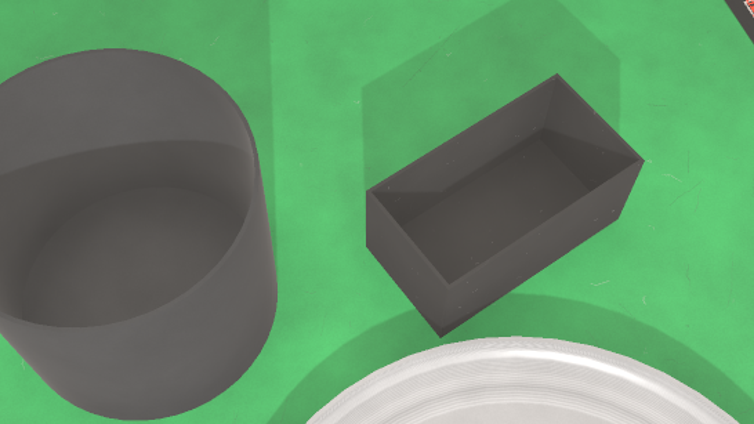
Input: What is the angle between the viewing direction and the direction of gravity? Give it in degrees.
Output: 30°
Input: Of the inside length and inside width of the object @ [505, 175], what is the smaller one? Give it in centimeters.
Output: 5.4 cm
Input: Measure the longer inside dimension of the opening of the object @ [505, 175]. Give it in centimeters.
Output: 10.1 cm
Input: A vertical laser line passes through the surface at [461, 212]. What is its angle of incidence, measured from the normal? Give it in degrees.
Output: 0°
